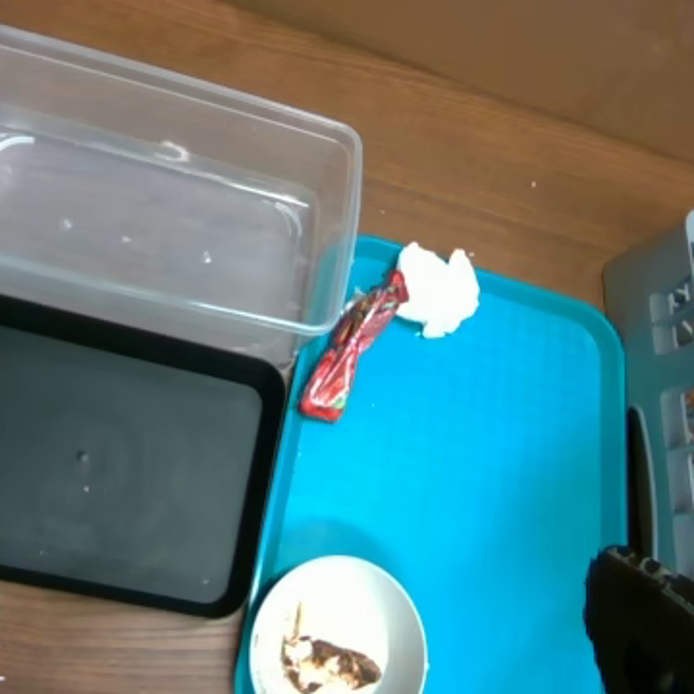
Turning the picture 90 degrees anticlockwise into portrait, which half would hold the black tray at (68, 434), the top or bottom?
Answer: bottom
To get the black tray at (68, 434) more centred, should the arm rotate the camera a bit left?
Answer: yes
